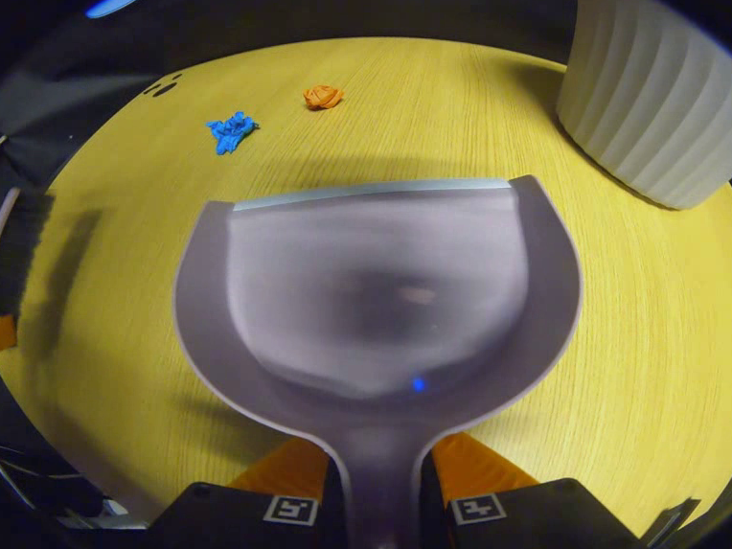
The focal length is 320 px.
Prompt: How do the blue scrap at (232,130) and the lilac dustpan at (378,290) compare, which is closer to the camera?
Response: lilac dustpan

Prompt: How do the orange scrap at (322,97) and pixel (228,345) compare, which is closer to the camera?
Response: pixel (228,345)

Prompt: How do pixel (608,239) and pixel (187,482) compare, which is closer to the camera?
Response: pixel (187,482)

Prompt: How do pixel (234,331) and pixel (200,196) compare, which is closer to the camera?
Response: pixel (234,331)

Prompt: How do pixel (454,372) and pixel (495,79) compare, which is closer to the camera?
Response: pixel (454,372)

